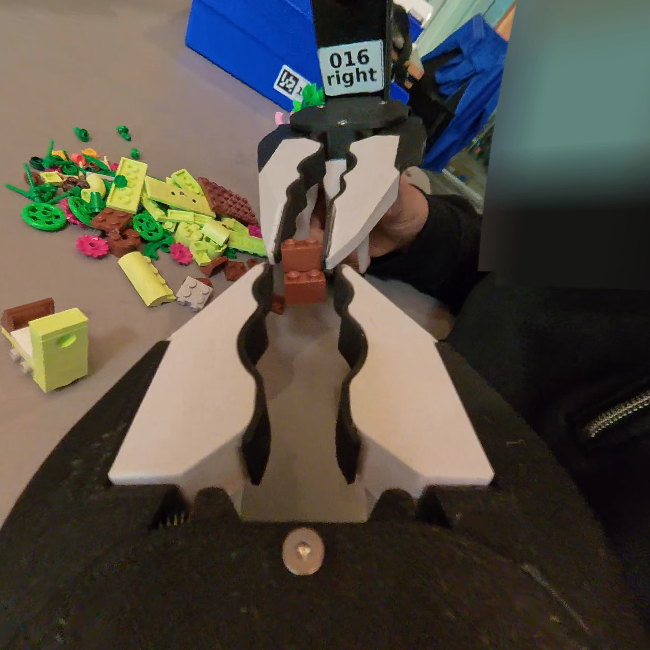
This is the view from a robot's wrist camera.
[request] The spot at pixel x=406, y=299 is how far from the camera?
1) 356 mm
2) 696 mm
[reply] 1
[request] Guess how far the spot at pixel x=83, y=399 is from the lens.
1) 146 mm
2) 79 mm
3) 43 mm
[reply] 1
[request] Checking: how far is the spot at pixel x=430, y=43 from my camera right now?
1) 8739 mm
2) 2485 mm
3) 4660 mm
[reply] 3
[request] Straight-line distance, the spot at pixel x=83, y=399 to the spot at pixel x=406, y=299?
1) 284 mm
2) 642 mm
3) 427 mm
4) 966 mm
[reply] 1
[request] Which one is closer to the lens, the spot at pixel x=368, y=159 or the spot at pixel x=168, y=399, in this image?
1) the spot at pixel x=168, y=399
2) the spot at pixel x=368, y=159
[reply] 1
